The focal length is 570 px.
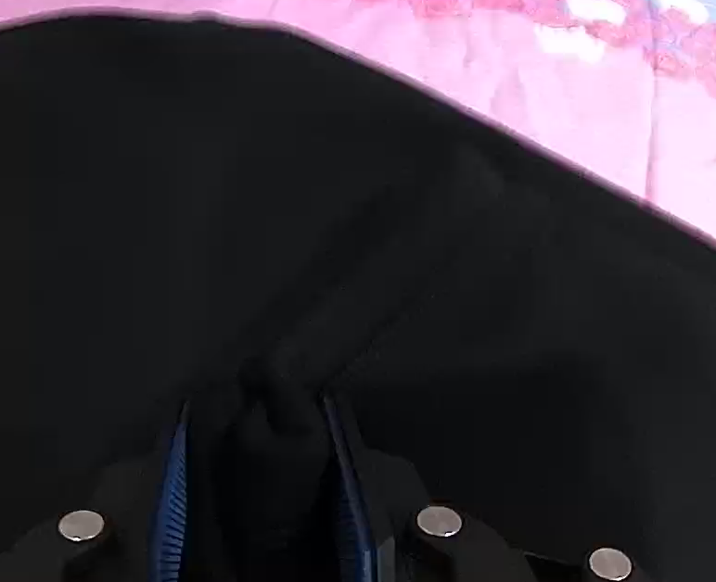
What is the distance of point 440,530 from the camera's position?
7.7cm

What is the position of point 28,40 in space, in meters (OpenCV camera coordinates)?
(-0.145, -0.115, 0.211)

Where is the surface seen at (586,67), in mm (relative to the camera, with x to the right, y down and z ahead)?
(112, -103, 243)

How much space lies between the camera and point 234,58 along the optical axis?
187 millimetres

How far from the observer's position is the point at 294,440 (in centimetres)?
11.3

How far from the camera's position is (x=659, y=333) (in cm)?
14.1

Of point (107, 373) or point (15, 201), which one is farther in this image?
point (15, 201)

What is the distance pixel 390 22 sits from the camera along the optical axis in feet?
0.863

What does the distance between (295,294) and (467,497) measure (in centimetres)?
6.4

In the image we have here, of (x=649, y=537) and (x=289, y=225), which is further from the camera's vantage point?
(x=289, y=225)

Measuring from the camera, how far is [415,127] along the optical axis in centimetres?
16.9

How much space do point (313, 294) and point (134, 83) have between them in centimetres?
11.1

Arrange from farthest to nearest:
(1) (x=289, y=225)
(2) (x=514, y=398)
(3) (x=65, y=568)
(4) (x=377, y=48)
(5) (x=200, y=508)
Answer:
(4) (x=377, y=48) → (1) (x=289, y=225) → (2) (x=514, y=398) → (5) (x=200, y=508) → (3) (x=65, y=568)

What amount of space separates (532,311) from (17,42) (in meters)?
0.241

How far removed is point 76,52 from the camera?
7.88 inches

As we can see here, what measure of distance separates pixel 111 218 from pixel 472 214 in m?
0.103

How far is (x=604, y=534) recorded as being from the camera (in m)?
0.114

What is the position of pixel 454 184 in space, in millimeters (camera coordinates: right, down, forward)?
(27, -29, 155)

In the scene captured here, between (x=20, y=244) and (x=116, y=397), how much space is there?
0.211 ft

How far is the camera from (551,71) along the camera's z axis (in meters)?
0.239

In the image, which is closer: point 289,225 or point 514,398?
point 514,398

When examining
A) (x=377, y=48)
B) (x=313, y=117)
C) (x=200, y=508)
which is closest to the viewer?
(x=200, y=508)

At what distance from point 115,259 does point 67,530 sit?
96 millimetres
